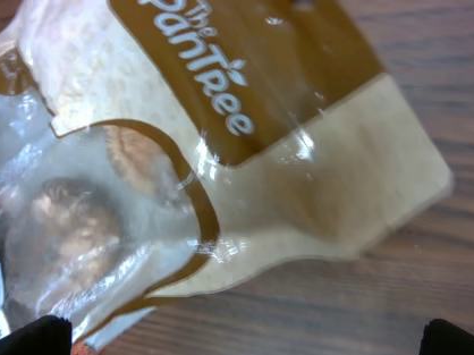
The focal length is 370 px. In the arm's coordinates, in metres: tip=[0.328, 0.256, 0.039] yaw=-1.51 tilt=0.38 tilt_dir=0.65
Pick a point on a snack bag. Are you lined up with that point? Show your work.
Snack bag: at (174, 143)
Going straight down, the gripper lands at: (274, 279)
Gap right in the image ~ -0.037 m
Gap up in the image ~ 0.051 m
Image right, in the arm's axes = (cos(yaw), sin(yaw)) = (cos(-1.51), sin(-1.51)) = (0.061, -0.998)
Image up, in the arm's axes = (-sin(yaw), cos(yaw)) = (0.998, 0.061)
Move = gap right * image right + gap up * image up = -0.037 * (0.061, -0.998) + 0.051 * (0.998, 0.061) = (0.049, 0.040) m
New position = tip + move = (0.328, 0.256) + (0.049, 0.040) = (0.377, 0.296) m
Length of the move = sqrt(0.049**2 + 0.040**2) = 0.063 m
Lined up (within 0.02 m)? 0.063 >= 0.02, so no
